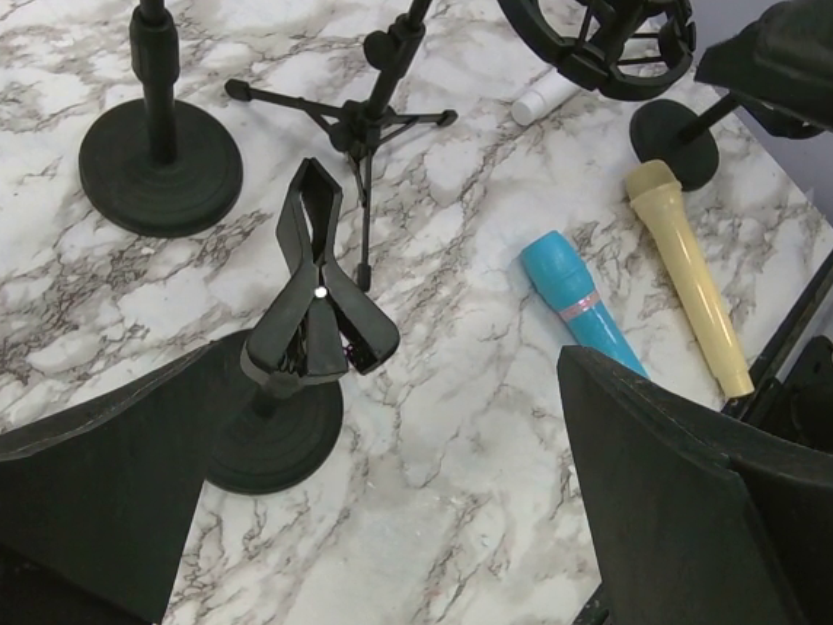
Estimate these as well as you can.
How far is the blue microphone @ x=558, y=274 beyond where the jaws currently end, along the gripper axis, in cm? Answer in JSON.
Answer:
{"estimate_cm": 23.1}
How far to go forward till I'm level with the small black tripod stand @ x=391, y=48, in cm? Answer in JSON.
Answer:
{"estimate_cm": 25.0}
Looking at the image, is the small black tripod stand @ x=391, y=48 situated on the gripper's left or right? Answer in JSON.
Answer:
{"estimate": "left"}
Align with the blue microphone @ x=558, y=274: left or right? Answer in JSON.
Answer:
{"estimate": "right"}
